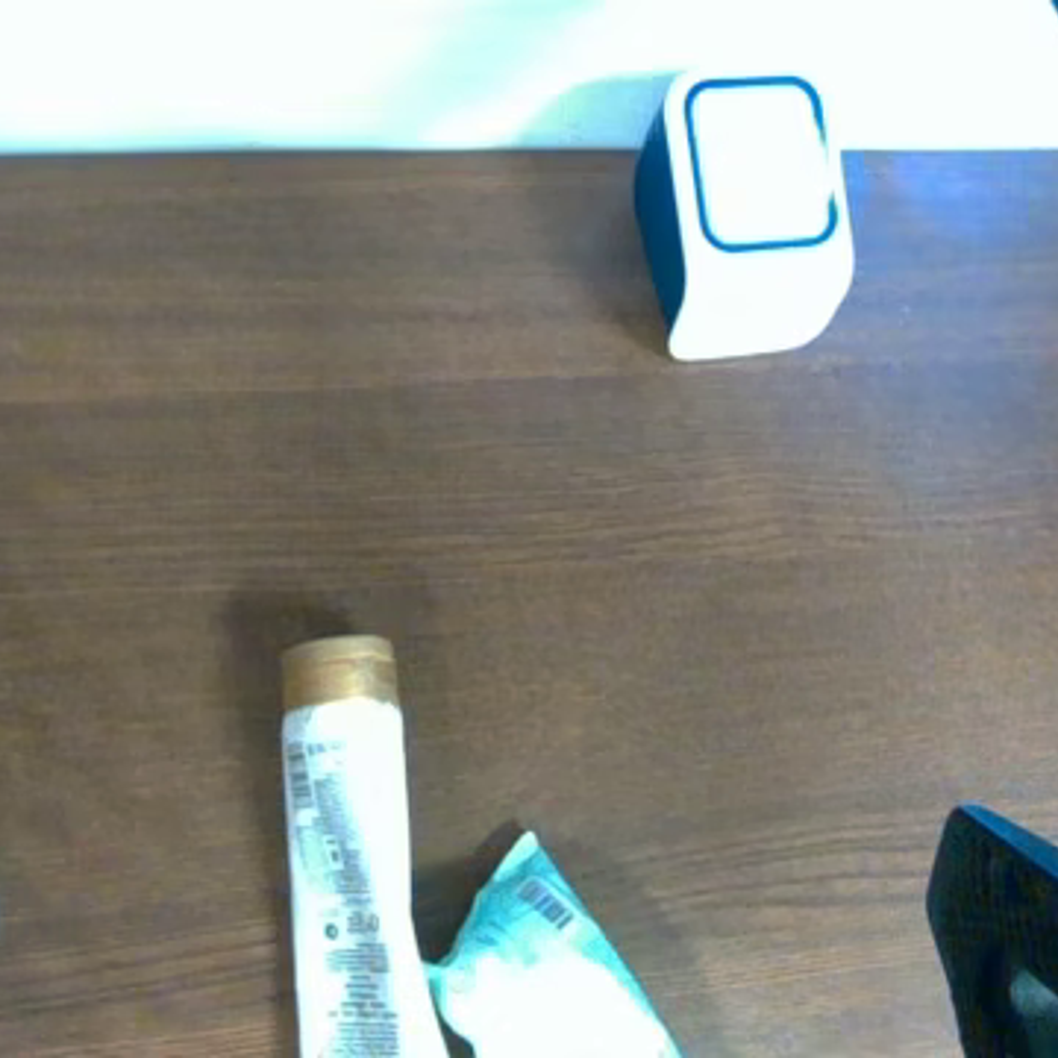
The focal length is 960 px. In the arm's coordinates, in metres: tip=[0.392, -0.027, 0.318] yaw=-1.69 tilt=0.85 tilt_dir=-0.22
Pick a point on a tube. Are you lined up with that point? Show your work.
Tube: at (362, 997)
Spot straight below the gripper: (378, 902)
Gap right in the picture ≈ -0.004 m
Gap up in the picture ≈ -0.033 m
Picture right, in the arm's axes = (cos(yaw), sin(yaw)) = (cos(-1.69), sin(-1.69)) = (-0.119, -0.993)
Picture up, in the arm's axes = (-sin(yaw), cos(yaw)) = (0.993, -0.119)
Move = gap right × picture right + gap up × picture up = -0.004 × (-0.119, -0.993) + (-0.033) × (0.993, -0.119) = (-0.032, 0.008) m
Goal = tip + move = (0.392, -0.027) + (-0.032, 0.008) = (0.360, -0.019) m
Length of the move = √((-0.032)² + 0.008²) = 0.033 m
Lined up (within 0.02 m)? 0.033 ≥ 0.02, so no
